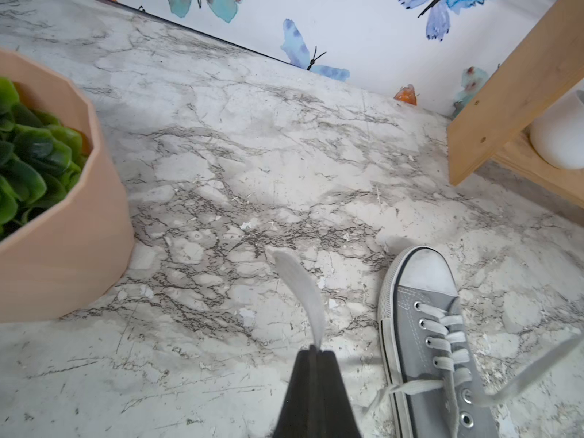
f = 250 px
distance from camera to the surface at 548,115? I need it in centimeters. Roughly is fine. Approximately 32 cm
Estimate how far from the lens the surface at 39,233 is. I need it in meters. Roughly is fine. Approximately 0.12 m
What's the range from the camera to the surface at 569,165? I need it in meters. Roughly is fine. Approximately 0.33 m
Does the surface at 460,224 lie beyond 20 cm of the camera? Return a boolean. True
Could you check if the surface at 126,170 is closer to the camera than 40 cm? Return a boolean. True
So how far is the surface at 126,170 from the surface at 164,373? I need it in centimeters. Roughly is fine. Approximately 19 cm
